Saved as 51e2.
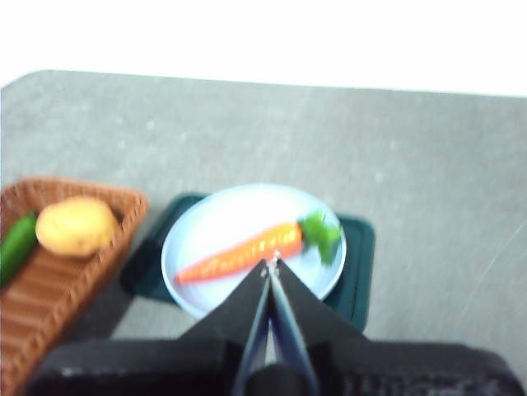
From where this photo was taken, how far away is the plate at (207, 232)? 44.1 cm
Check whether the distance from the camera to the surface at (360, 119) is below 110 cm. yep
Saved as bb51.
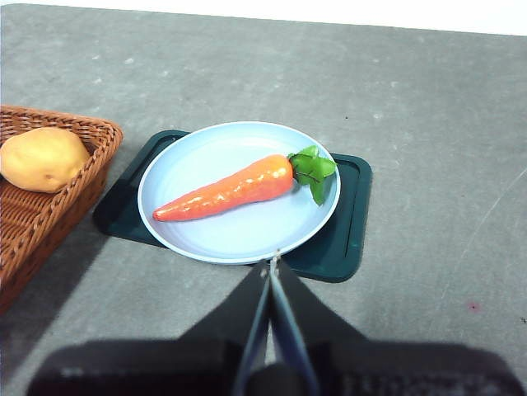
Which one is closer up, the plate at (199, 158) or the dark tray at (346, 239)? the dark tray
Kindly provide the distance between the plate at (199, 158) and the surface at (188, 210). 8.5 cm
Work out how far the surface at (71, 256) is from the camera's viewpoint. 34.8 cm
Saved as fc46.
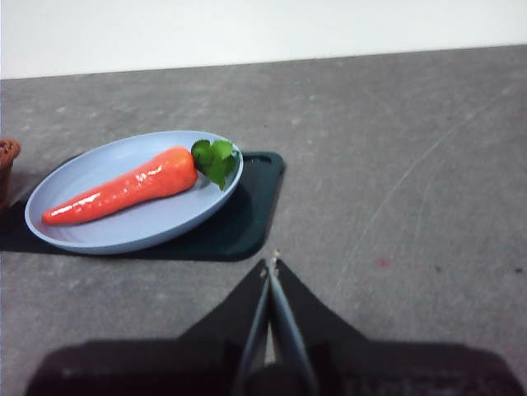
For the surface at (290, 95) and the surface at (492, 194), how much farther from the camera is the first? 24.2 cm
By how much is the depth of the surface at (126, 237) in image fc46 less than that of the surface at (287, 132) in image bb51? 10.1 cm
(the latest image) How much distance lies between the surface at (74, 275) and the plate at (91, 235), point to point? 3.7 cm
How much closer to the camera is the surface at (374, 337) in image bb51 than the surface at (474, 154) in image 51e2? 25.2 cm
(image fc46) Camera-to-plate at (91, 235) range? 32.4 cm
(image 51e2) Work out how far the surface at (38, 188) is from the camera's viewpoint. 45.2 cm
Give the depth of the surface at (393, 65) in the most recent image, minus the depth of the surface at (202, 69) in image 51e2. -17.0 cm
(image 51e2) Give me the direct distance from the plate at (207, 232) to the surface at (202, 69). 47.0 cm
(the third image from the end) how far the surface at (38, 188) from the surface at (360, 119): 48.6 cm
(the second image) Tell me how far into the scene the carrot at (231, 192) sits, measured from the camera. 35.2 cm
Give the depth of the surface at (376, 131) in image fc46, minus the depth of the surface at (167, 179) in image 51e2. -10.4 cm
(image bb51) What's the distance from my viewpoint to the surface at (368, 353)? 5.5 cm
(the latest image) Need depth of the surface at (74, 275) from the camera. 30.1 cm
